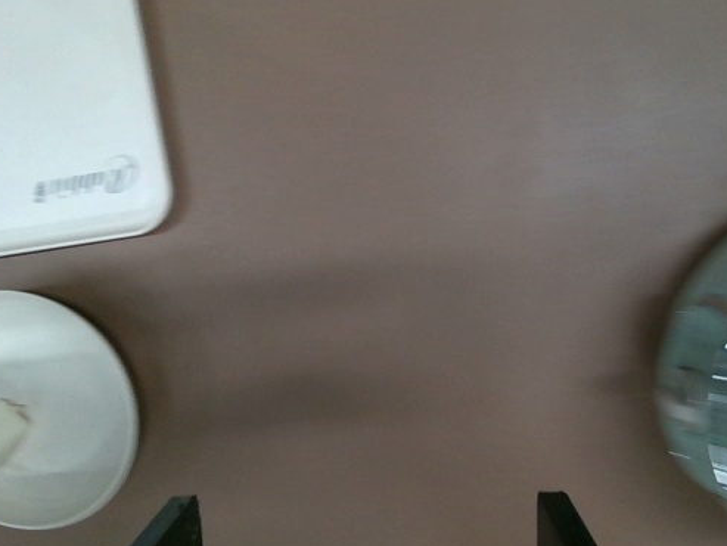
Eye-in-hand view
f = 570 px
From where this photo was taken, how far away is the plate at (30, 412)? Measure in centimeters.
49.2

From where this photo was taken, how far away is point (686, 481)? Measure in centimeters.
40.9

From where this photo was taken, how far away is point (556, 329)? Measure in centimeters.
41.3

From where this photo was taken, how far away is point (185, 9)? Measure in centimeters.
43.1

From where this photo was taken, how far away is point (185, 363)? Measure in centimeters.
46.6

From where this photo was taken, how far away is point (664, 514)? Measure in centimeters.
41.4

